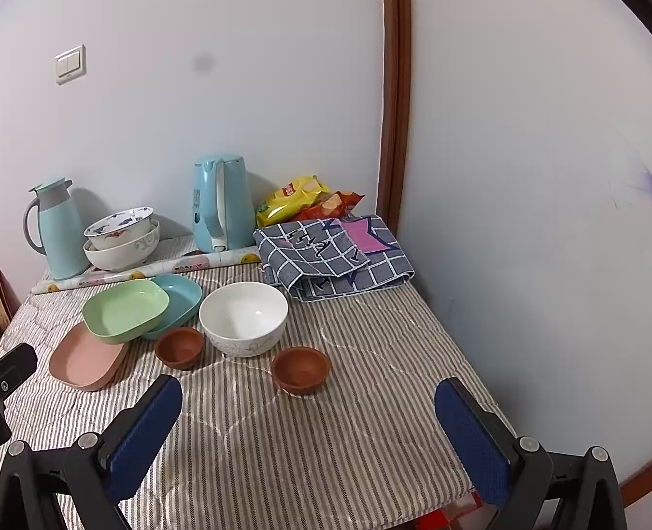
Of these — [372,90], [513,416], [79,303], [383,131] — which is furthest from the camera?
[383,131]

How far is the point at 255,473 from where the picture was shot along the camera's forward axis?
248 mm

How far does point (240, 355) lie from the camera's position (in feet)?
1.184

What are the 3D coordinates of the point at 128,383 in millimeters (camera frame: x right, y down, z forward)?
(-272, 159, 320)

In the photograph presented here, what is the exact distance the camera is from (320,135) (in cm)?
70.6

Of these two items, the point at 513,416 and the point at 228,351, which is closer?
the point at 228,351

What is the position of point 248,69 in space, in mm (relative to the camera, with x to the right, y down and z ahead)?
(-172, -466, 576)

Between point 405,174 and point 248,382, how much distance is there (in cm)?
63.9

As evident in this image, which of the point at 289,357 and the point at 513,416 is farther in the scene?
the point at 513,416

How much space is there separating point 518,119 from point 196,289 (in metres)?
0.609

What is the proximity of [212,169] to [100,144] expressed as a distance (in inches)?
14.63

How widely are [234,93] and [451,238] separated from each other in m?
0.590

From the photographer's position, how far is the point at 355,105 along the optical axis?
0.687m

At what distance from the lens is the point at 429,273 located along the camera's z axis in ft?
2.297

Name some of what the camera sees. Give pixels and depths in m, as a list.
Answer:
- folded checked cloth [332, 254]: 0.562 m
- small brown bowl [302, 368]: 0.365 m
- white bowl [244, 318]: 0.427 m
- worktop [303, 471]: 0.255 m

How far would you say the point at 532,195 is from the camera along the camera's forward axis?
37.2 cm

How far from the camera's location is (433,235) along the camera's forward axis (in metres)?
0.667

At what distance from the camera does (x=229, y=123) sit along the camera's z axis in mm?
628
